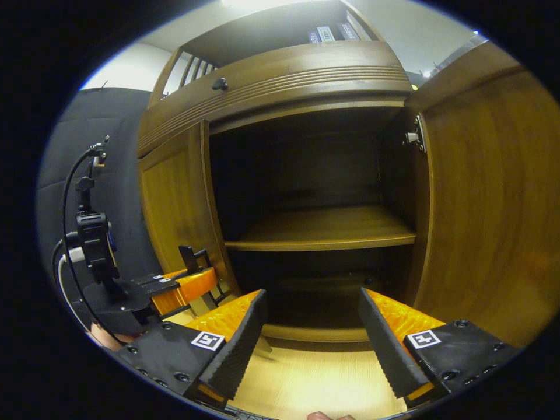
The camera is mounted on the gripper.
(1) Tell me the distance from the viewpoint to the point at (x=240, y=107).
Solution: about 23.8 cm
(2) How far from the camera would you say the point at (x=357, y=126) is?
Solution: about 37.4 cm
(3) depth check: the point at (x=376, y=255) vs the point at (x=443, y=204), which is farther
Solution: the point at (x=376, y=255)
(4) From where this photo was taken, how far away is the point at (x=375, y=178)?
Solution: about 50.2 cm
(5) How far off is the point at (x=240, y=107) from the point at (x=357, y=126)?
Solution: about 28.4 cm
